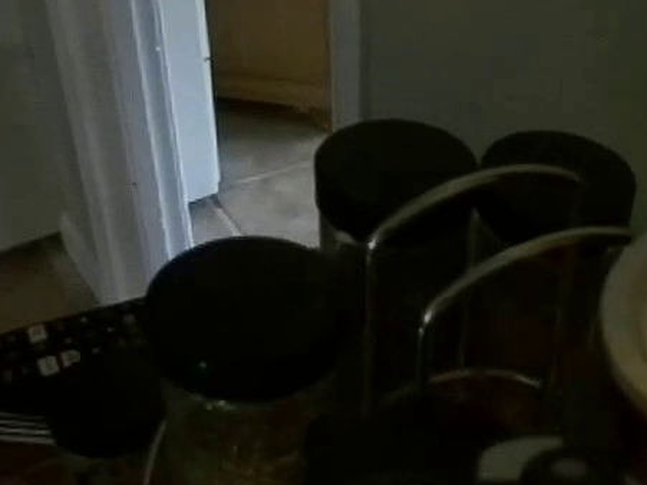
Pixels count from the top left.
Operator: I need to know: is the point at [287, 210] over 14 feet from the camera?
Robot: no
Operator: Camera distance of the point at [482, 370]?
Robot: 1.0 feet
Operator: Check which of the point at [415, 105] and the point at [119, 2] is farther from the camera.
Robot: the point at [119, 2]
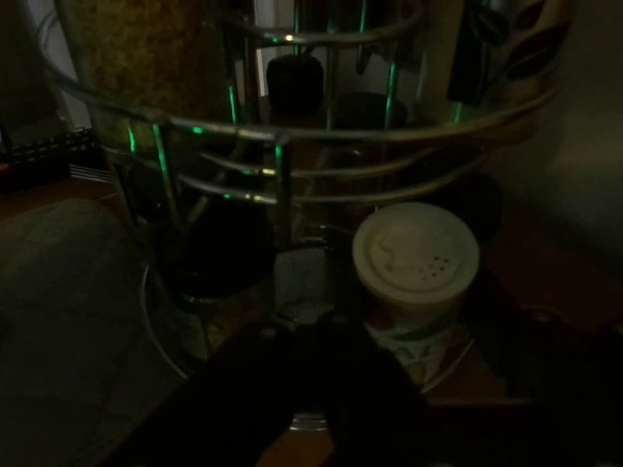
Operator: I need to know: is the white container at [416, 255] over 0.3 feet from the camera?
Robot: yes
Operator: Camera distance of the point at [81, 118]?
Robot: 5.1 feet
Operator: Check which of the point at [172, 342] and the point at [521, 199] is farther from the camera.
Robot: the point at [521, 199]
